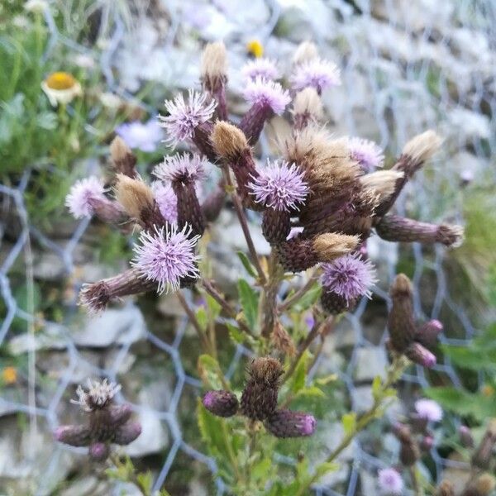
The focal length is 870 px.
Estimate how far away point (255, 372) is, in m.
0.244
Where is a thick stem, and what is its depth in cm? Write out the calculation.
Position in the image: (244, 226)
Edge pixels: (224, 165), (264, 283)
Apparent size = √((264 - 224)² + (283 - 165)²) = 125 px
True size ≈ 3.7 cm
Distance = focal length × true size / apparent size = 870 × 3.7 / 125 = 25.8 cm
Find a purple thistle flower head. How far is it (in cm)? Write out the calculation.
Position in the image: (167, 256)
Edge pixels: (132, 264), (193, 249)
Apparent size = √((193 - 132)² + (264 - 249)²) = 63 px
True size ≈ 1.7 cm
Distance = focal length × true size / apparent size = 870 × 1.7 / 63 = 23.5 cm
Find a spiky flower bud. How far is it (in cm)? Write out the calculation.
Position in the image: (418, 231)
Edge pixels: (375, 226), (462, 236)
Apparent size = √((462 - 375)² + (236 - 226)²) = 88 px
True size ≈ 2.7 cm
Distance = focal length × true size / apparent size = 870 × 2.7 / 88 = 26.7 cm
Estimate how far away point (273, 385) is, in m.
0.247
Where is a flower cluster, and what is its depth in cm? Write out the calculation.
Position in the image: (262, 402)
Edge pixels: (208, 391), (315, 426)
Apparent size = √((315 - 208)² + (426 - 391)²) = 113 px
True size ≈ 3.3 cm
Distance = focal length × true size / apparent size = 870 × 3.3 / 113 = 25.4 cm
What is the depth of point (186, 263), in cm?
23.3
